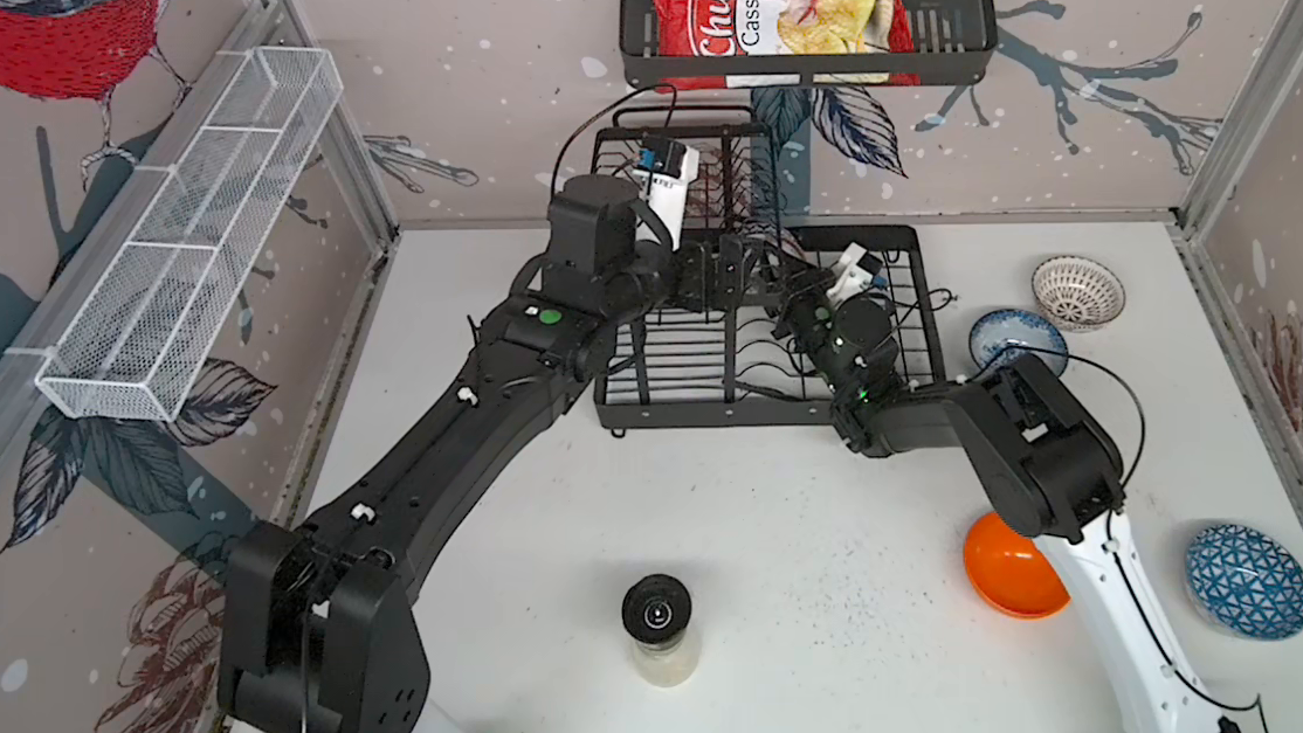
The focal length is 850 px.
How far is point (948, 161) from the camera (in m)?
1.238
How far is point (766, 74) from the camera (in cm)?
92.8
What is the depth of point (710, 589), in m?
0.895
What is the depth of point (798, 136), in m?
1.199
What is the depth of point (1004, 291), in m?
1.157
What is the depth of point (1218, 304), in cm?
121.1
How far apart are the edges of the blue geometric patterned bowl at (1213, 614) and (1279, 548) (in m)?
0.095
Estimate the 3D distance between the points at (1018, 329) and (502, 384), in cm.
71.9
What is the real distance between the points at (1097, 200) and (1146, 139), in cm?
11.3
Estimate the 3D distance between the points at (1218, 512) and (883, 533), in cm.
38.0
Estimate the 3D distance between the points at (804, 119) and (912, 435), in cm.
53.0
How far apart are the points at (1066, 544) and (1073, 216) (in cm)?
75.3
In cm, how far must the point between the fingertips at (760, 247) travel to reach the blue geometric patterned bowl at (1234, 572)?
61.7
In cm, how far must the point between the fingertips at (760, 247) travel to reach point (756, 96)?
25.0
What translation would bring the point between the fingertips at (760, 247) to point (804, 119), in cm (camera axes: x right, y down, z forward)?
6.3, -18.6, 15.9
